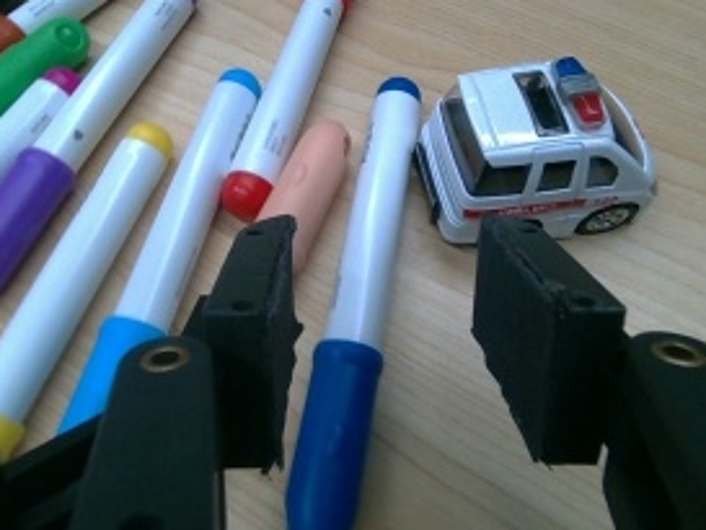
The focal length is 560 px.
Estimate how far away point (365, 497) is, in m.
0.130
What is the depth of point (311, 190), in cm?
15.9
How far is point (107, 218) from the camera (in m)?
0.155
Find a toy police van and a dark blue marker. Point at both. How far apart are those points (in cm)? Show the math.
Toy police van: pixel (534, 148), depth ≈ 13.3 cm
Dark blue marker: pixel (360, 298), depth ≈ 14.1 cm
Difference in the image plane ≈ 5.5 cm
Depth difference = 14.1 - 13.3 = 0.8 cm
Straight-line distance = sqrt(difference in the image plane^2 + depth difference^2) = sqrt(5.5^2 + 0.8^2) = 5.6 cm
